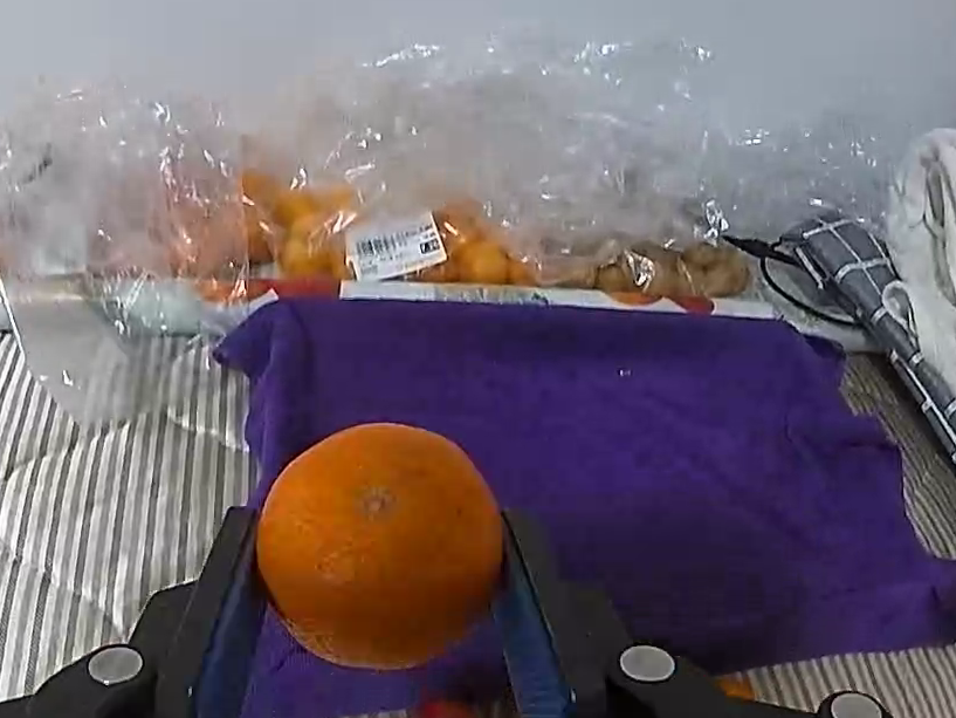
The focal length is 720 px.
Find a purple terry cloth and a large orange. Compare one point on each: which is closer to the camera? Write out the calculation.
Purple terry cloth: pixel (692, 464), depth ≈ 36.6 cm
Large orange: pixel (379, 527), depth ≈ 9.9 cm
Depths: 9.9 < 36.6
Closer to the camera: large orange
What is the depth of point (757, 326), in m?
0.413
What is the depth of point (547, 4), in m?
0.445
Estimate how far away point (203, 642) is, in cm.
8.0
